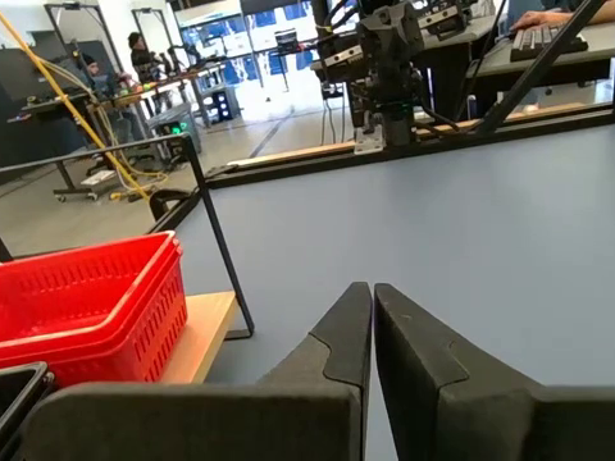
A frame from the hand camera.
Can you see whether the surface at x=540, y=128 or the surface at x=62, y=316 is farther from the camera? -> surface at x=540, y=128
Camera distance of the surface at x=417, y=436? Answer in inches. Digits only. -> 2.7
What's the depth to the surface at x=550, y=83? Answer in inches. Digits only. -> 37.3
In this image, which is closer: the surface at x=262, y=101 or the surface at x=140, y=306? -> surface at x=140, y=306
Tell me the distance from the camera to the surface at x=420, y=255. Answer in inches. Digits only. -> 16.8
